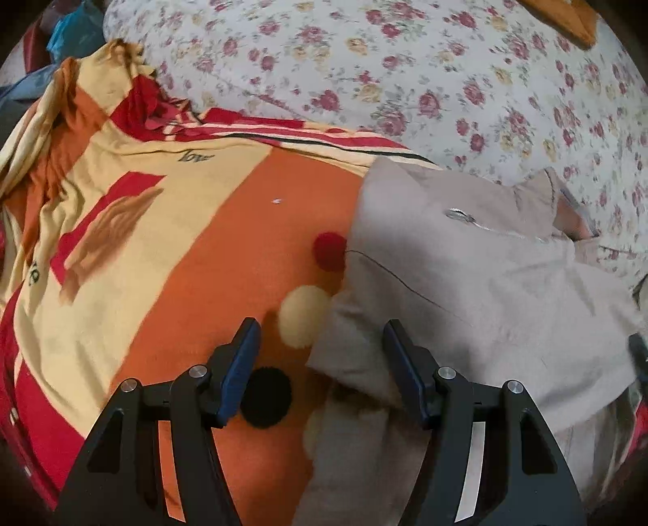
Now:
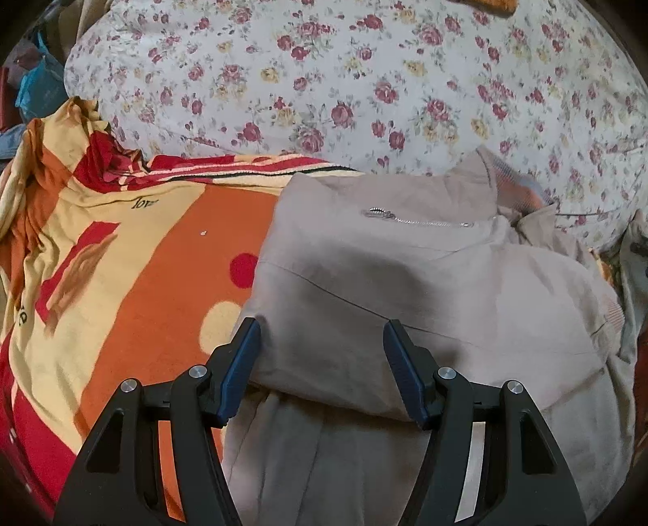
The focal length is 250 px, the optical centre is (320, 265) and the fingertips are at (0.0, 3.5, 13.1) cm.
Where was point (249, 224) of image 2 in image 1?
[328, 199]
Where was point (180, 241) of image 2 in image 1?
[243, 206]
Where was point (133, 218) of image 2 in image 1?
[181, 172]
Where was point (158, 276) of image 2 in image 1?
[220, 244]
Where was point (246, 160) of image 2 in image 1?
[319, 129]
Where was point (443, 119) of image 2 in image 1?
[521, 133]
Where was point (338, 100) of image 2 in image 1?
[427, 88]
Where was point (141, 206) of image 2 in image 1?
[191, 160]
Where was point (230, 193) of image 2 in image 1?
[301, 161]
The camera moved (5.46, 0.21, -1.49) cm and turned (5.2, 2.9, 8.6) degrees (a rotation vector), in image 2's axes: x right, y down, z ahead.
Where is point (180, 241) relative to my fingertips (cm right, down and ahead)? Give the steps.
Match in image 1: (243, 206)
Lens distortion: too large to triangulate
Depth by eye ≈ 19.7 cm
Right of the camera ≈ -12.4 cm
Down from the camera ≈ -2.1 cm
Offset = (right, down, depth) − fingertips = (-12.4, -2.1, 19.7) − (0.0, 3.5, 13.1) = (-12.4, -5.6, 6.6) cm
Between the fingers? no
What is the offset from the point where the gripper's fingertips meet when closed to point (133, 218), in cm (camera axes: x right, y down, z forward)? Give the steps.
Match in image 1: (181, 172)
Lens distortion: too large to triangulate
Depth by eye ≈ 21.7 cm
Right of the camera ≈ -20.7 cm
Down from the camera ≈ -5.2 cm
Offset = (right, down, depth) − fingertips = (-20.7, -5.2, 21.7) − (0.0, 3.5, 13.1) = (-20.7, -8.7, 8.6) cm
Between the fingers? no
